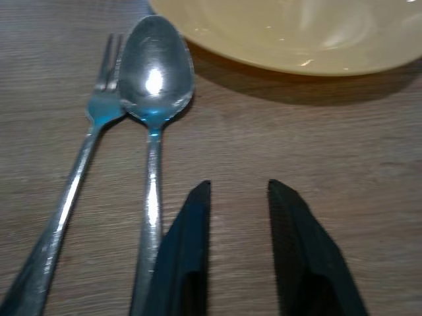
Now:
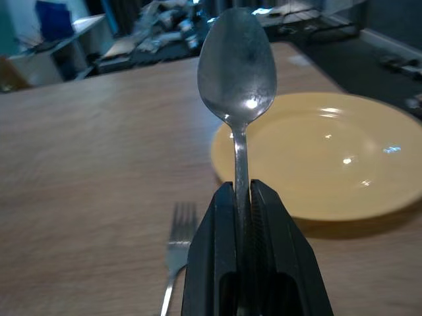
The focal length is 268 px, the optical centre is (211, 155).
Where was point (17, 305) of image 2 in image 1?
out of view
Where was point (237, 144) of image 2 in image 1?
moved
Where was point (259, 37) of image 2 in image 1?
moved
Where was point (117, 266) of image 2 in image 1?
[1, 115]
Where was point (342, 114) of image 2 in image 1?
out of view
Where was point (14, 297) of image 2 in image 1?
out of view
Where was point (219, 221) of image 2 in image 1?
on the gripper
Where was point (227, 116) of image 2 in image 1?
moved
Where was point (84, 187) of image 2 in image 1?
out of view
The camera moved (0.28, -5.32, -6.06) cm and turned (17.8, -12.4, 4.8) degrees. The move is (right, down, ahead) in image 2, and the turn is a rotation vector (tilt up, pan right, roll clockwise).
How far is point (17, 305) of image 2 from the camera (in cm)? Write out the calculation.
Same point in image 1: out of view, so can't triangulate
Depth ≈ 18.9 cm
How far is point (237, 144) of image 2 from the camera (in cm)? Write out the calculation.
Same point in image 1: it moved, so can't triangulate
Depth ≈ 12.2 cm
